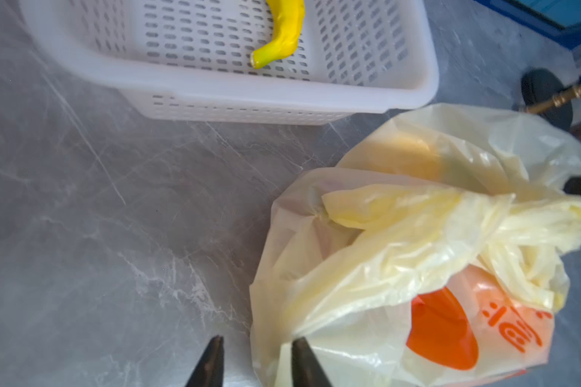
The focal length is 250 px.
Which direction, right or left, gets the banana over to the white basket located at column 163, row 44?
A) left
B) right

A

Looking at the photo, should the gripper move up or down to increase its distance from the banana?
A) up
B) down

B

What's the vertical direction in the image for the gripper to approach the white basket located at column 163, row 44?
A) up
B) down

A

